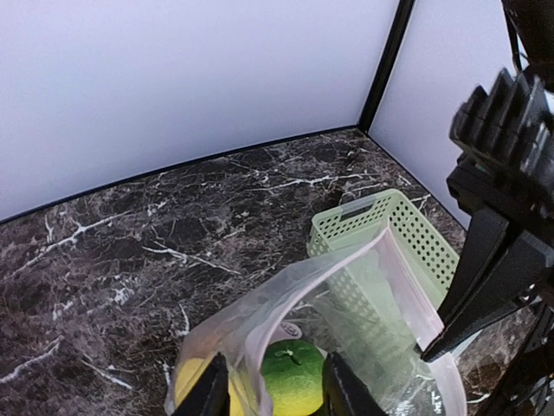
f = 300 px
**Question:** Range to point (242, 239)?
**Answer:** Roughly 50.6 cm

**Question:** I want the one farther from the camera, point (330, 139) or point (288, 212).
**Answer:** Point (330, 139)

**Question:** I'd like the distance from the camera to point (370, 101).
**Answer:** Roughly 80.8 cm

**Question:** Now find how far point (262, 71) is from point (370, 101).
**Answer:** Roughly 38.7 cm

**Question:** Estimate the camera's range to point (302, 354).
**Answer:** Roughly 20.3 cm

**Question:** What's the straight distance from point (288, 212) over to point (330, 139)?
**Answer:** Roughly 29.9 cm

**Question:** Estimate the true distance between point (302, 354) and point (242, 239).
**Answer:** Roughly 31.6 cm

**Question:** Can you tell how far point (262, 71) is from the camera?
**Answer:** Roughly 58.1 cm

